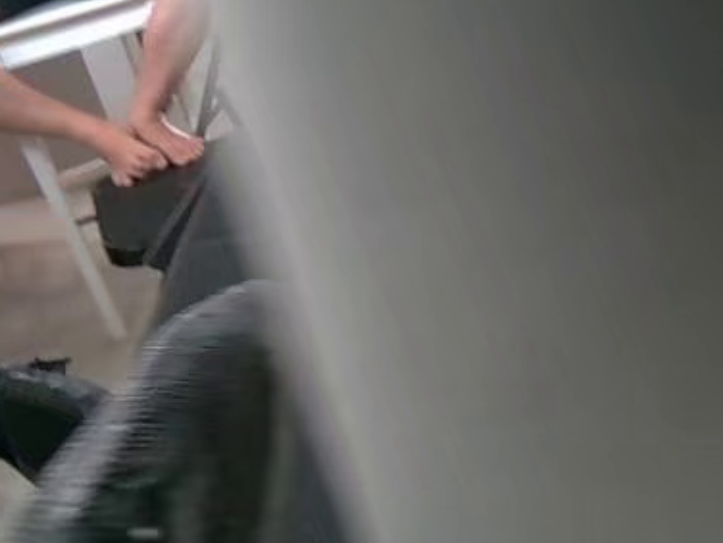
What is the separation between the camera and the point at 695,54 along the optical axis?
0.043 metres

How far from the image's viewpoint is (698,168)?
0.046 m

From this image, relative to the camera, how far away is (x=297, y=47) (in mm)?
49

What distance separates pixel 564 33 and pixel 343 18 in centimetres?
1.3

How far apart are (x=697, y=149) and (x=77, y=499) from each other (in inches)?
2.06

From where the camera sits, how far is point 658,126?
0.045m

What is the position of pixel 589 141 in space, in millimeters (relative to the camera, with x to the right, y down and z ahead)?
(14, -8, 47)

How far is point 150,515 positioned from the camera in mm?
65

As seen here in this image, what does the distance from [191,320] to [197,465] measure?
1.4 centimetres

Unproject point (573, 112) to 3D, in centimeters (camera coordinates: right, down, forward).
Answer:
(1.3, -1.0, 4.6)

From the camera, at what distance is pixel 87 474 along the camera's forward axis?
6.5 cm

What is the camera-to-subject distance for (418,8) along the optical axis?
45mm

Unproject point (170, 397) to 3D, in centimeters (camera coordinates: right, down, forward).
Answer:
(-1.6, 1.1, 6.9)

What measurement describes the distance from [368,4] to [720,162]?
24mm

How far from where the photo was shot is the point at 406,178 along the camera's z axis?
0.051 meters

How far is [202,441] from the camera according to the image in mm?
68

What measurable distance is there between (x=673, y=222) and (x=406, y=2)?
2.2 cm
